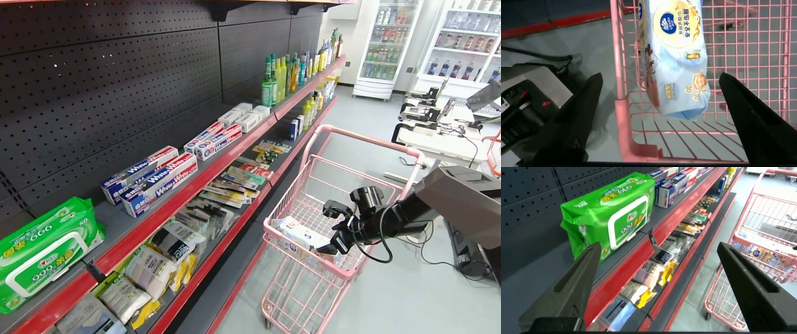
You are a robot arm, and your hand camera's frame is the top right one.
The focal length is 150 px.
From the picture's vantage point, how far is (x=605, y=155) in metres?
0.957

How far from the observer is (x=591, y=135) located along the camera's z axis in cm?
93.8

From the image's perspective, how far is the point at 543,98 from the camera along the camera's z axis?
0.685 m

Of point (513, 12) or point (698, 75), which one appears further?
point (513, 12)

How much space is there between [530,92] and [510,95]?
109mm

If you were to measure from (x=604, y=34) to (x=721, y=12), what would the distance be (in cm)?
65.7

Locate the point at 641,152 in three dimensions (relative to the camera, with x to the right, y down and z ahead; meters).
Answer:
(-0.006, 0.083, 0.188)

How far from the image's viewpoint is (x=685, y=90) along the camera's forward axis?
0.190 m

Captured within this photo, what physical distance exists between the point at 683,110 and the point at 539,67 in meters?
0.710

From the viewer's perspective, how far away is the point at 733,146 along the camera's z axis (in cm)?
88.4

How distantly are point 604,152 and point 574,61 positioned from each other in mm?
578

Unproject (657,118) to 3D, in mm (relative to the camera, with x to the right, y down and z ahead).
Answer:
(67, 195, 891)

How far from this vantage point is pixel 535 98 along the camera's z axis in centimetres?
69.3

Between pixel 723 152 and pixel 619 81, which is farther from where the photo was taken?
pixel 723 152

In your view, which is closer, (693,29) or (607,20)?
(693,29)

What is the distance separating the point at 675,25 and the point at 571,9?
0.781 meters

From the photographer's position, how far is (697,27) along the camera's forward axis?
0.633 feet

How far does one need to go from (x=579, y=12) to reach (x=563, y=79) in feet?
1.152

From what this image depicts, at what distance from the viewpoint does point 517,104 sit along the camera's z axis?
2.354 feet

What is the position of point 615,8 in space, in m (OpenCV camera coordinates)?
(-0.035, -0.087, 0.173)

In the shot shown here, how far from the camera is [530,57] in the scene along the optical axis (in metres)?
0.896
